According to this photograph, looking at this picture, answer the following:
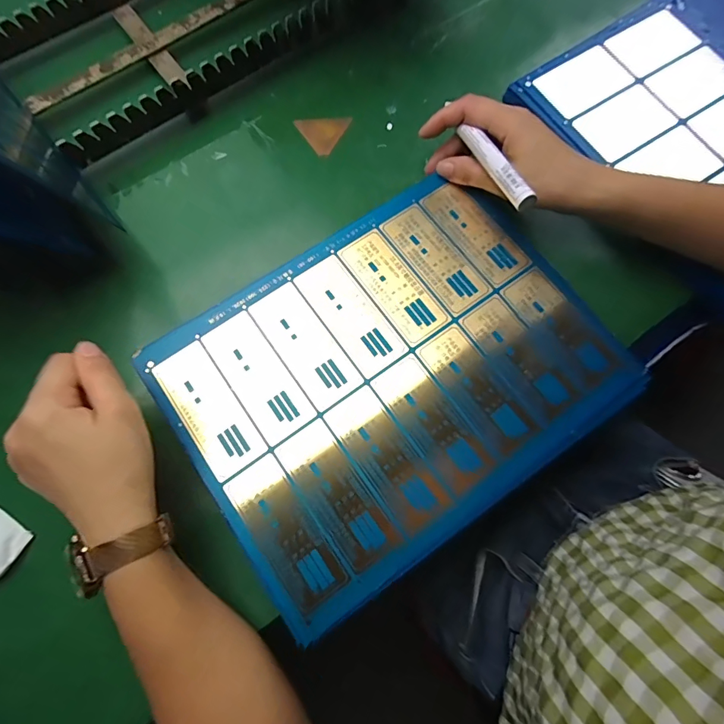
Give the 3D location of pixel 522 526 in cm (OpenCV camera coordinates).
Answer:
(15.3, 15.6, 39.7)

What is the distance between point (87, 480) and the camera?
231 mm

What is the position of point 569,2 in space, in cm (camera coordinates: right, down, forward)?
(22.3, -38.7, 45.1)

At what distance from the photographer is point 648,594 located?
213 mm

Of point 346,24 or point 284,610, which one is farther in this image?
point 346,24

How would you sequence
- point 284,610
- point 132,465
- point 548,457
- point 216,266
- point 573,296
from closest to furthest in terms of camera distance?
point 132,465, point 284,610, point 548,457, point 573,296, point 216,266

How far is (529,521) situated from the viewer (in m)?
0.396

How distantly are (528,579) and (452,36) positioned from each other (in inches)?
20.78

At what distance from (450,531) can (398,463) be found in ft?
0.181

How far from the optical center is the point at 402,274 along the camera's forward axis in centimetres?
32.9

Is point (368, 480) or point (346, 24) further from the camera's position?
point (346, 24)

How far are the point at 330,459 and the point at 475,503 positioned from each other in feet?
0.337

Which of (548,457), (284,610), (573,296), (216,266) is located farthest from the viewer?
(216,266)

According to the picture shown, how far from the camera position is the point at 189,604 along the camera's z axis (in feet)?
0.806

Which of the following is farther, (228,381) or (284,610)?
(228,381)

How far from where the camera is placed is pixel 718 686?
0.170 m

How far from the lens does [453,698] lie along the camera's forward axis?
0.383 metres

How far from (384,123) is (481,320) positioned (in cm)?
22.2

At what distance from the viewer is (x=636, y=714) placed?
0.176 meters

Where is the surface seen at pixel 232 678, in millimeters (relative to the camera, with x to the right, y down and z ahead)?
(-76, 187, 246)

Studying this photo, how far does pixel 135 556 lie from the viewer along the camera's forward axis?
23.2 centimetres

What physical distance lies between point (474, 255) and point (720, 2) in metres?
0.432

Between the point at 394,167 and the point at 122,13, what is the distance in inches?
12.38
